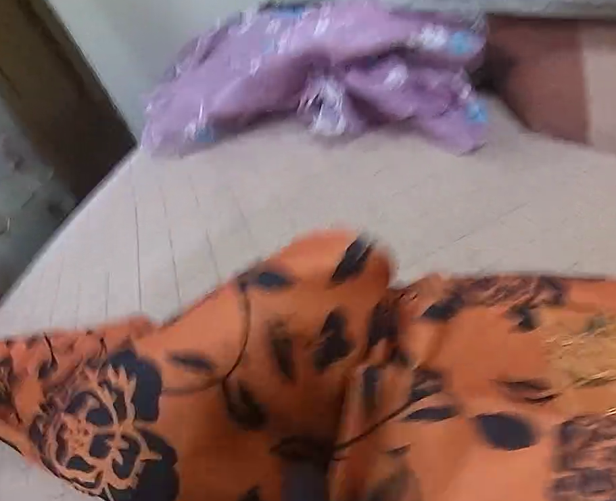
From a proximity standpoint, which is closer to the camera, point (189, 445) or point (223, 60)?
point (189, 445)

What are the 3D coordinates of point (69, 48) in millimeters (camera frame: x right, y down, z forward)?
(-512, -521, 796)

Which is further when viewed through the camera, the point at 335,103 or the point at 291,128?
the point at 291,128

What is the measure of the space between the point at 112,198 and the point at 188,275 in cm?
24.4

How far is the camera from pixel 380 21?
0.35 metres

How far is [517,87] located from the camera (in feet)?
1.33

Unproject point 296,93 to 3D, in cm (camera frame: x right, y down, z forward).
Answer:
(-0.5, -15.1, 38.1)

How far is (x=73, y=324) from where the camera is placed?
33.7 cm

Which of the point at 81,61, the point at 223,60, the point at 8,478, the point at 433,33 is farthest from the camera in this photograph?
the point at 81,61

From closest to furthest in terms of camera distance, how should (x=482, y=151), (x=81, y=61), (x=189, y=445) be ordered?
(x=189, y=445)
(x=482, y=151)
(x=81, y=61)

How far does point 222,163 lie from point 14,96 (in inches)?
24.28

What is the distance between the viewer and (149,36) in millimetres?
832

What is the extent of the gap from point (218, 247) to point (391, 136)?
20.8cm

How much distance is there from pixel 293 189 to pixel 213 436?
11.07 inches

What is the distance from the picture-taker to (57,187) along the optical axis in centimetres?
80.9

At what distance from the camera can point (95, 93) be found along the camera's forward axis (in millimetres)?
873

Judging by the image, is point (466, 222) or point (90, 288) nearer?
point (466, 222)

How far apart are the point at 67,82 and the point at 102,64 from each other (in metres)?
0.10

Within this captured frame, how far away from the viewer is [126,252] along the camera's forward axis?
39.6cm

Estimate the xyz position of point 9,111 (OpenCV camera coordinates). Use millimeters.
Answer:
(-592, -342, 690)

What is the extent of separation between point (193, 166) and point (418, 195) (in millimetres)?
266

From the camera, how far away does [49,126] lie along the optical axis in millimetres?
778

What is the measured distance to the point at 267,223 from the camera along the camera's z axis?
359 mm
